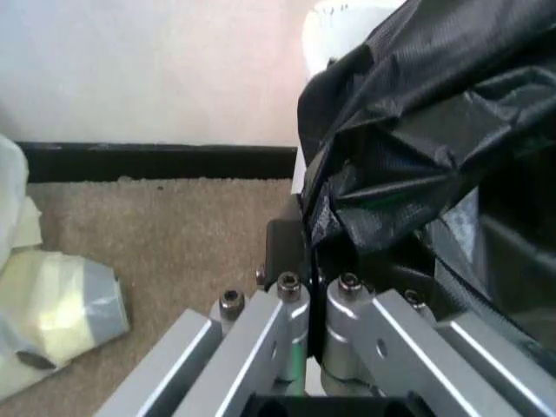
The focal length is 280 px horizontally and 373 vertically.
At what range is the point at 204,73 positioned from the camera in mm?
392

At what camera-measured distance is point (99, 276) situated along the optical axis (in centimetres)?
31.1

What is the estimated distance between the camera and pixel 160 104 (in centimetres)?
40.3

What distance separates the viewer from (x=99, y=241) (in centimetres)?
38.5

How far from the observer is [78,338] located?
11.21 inches

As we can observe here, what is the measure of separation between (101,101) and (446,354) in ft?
1.46

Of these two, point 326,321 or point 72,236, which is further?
point 72,236

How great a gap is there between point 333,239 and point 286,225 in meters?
0.02

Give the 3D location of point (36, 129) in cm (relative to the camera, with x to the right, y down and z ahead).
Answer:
(-33.1, -8.4, 38.5)

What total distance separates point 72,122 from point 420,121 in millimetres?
450

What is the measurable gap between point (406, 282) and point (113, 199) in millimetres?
430

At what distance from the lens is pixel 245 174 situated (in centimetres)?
49.0

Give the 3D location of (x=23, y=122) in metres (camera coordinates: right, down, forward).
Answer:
(-0.340, -0.089, 0.377)

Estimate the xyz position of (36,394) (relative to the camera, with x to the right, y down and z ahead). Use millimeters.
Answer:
(-241, 139, 282)

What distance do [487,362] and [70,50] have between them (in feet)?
1.46

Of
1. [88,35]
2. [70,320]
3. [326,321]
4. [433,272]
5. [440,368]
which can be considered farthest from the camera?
[88,35]

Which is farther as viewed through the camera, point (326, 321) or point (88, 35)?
point (88, 35)

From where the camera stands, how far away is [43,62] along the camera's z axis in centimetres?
34.4

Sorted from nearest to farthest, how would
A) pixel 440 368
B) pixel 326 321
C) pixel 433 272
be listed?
pixel 440 368 → pixel 326 321 → pixel 433 272

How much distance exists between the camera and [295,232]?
0.12m

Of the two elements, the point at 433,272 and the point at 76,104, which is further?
the point at 76,104

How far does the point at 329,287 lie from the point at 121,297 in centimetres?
29.7

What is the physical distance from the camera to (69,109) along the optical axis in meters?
0.38
